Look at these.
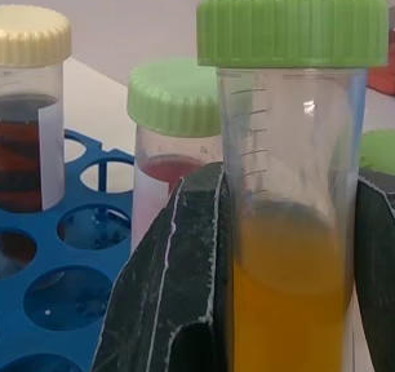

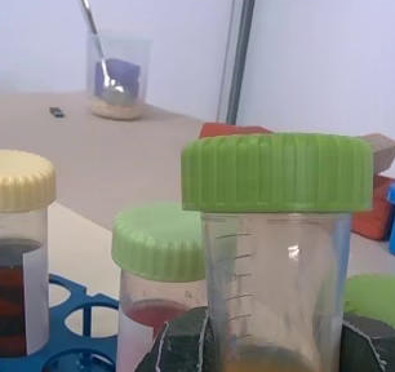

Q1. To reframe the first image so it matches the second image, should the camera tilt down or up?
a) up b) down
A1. a

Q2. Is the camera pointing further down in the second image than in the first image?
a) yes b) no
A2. b

